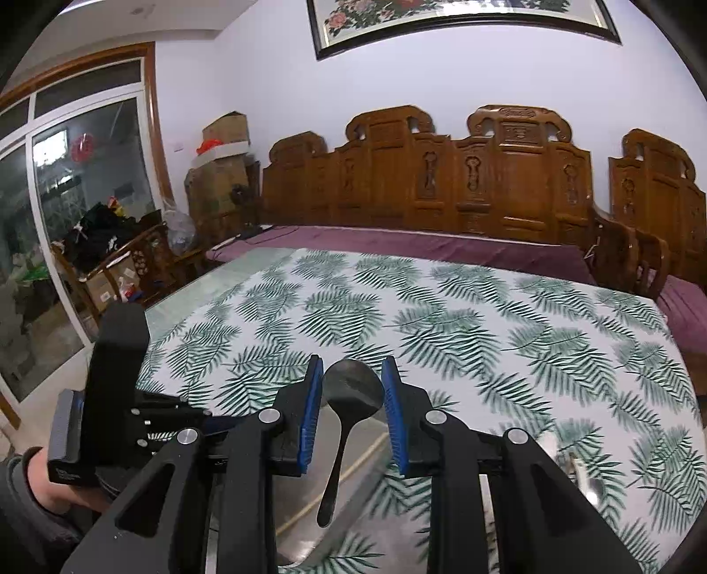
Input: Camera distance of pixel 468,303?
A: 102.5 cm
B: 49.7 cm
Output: B
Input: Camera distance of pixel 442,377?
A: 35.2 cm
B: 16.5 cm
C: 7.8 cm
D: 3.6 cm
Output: A
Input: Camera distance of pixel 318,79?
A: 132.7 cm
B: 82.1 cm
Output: A
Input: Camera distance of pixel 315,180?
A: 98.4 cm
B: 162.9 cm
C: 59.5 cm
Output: B
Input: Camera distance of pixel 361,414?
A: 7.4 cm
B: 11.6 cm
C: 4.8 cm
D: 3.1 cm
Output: B
